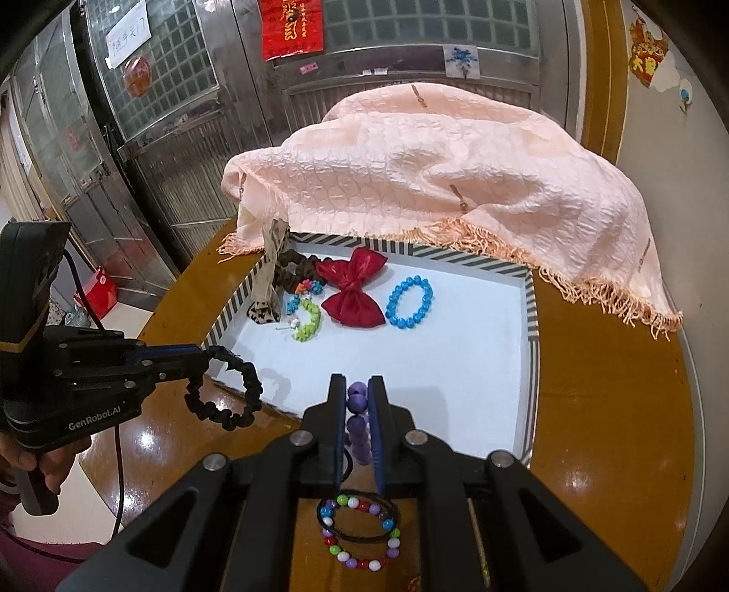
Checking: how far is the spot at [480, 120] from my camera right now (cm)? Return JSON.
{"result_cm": 35.8}
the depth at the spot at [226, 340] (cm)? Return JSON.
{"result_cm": 30.3}
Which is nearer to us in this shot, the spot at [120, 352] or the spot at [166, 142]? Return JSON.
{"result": "spot at [120, 352]"}
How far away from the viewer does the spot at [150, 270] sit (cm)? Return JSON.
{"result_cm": 140.7}
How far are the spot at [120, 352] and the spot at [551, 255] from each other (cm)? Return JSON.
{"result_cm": 47.3}
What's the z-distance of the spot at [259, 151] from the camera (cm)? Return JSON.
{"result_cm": 41.9}
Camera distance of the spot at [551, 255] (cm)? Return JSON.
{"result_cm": 30.4}
